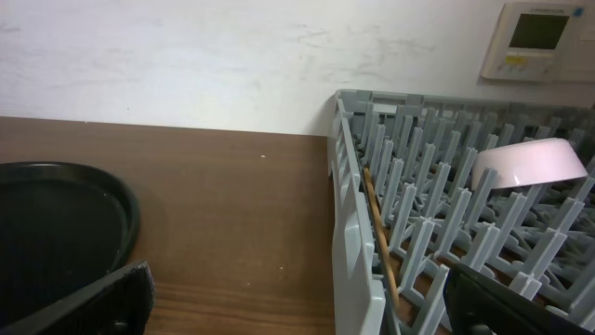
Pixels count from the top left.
Which one is deeper in the image, the spot at [355, 231] or the spot at [377, 207]?
Answer: The spot at [377, 207]
In this photo, does the dish located at [530, 163] lie less than 0.5 metres from the point the shot was taken from? Write 1 for yes and 0 for no.
Answer: 1
Are the camera and the spot at [332, 27] separated by more than 0.3 metres? Write 1 for yes and 0 for no.
Answer: 1
From the camera, how far is the spot at [580, 56]? (Unit: m)
Answer: 0.519 metres
